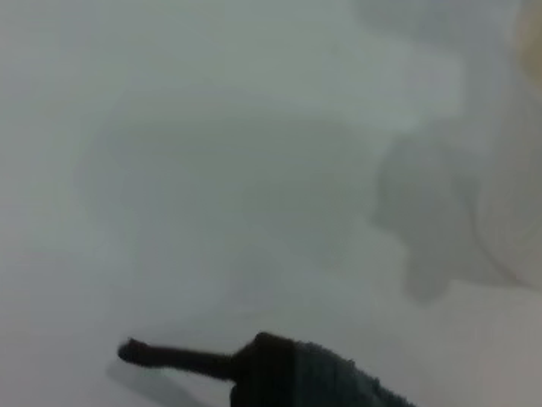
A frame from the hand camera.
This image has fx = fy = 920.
The depth at point (x=152, y=160) is 312 millimetres.
When point (x=126, y=184) and point (x=169, y=6) are compared by camera distance, the farther is point (x=169, y=6).
When point (x=539, y=113) and point (x=352, y=116) are compared by distance to the camera, the closer is point (x=539, y=113).
From the viewpoint of this photo, point (x=25, y=93) is 326 millimetres away.
Along the camera's viewing axis, point (x=103, y=14) is 353 millimetres out.
